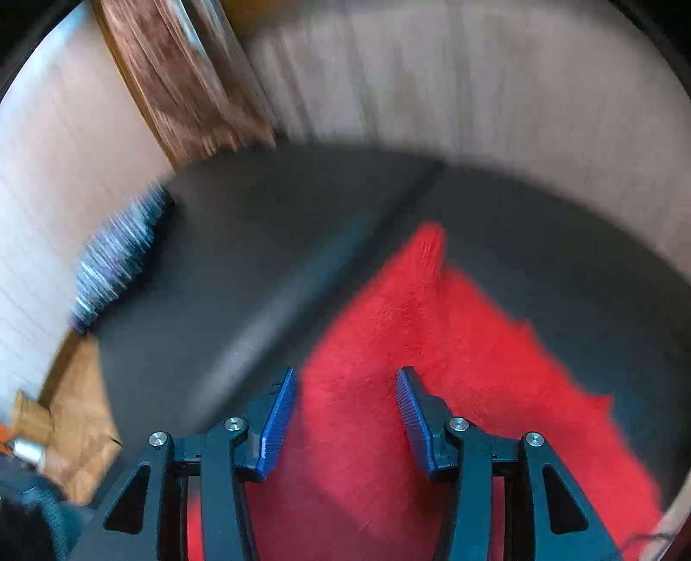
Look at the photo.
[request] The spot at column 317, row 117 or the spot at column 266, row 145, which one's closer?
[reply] spot at column 317, row 117
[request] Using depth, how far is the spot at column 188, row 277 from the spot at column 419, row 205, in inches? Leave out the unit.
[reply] 12.4
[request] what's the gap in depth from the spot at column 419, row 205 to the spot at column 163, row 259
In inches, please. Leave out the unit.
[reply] 2.7
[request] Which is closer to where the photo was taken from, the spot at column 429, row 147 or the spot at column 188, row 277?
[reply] spot at column 188, row 277
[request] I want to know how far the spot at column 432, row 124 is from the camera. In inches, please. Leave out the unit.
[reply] 13.1
